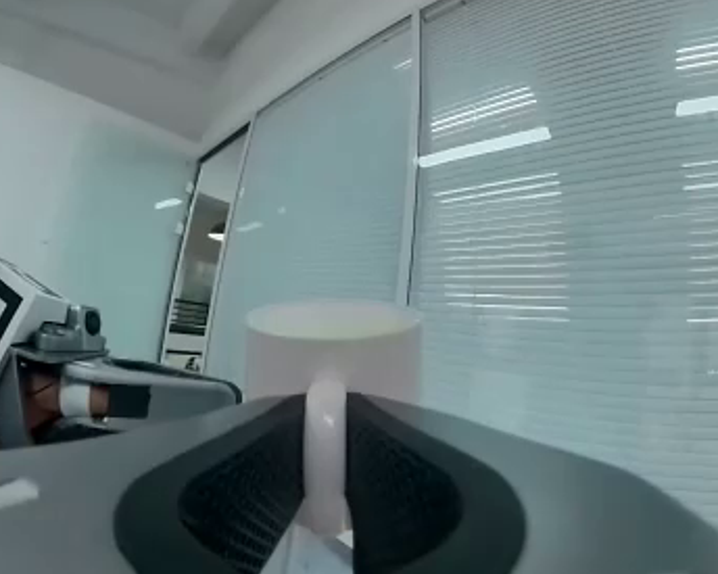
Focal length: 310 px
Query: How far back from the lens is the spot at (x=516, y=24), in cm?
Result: 69.8 centimeters
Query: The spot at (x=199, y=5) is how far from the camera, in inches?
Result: 75.1 inches
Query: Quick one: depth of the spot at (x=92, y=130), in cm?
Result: 193.8 centimeters
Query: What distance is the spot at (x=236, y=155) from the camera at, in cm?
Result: 213.7 centimeters
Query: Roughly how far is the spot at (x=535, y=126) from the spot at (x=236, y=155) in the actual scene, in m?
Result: 2.092 meters
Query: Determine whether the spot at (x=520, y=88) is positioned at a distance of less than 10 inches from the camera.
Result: No
